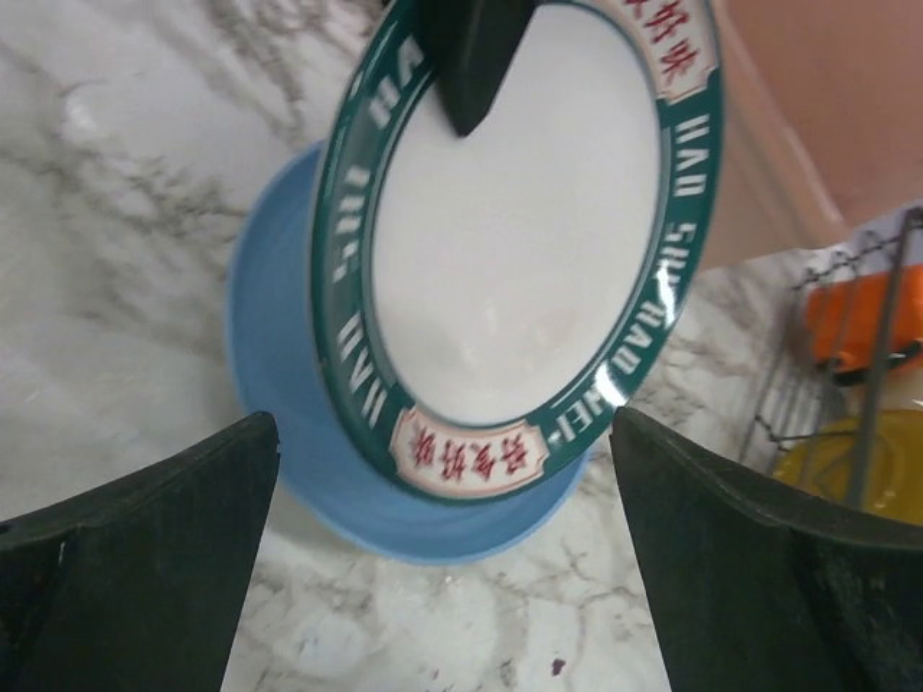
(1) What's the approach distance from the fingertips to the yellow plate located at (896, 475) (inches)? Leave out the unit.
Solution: 2.7
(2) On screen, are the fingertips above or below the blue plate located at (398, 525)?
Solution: Above.
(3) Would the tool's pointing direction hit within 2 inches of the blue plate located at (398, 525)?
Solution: No.
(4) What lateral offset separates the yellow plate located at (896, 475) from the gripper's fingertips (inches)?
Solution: right 10.0
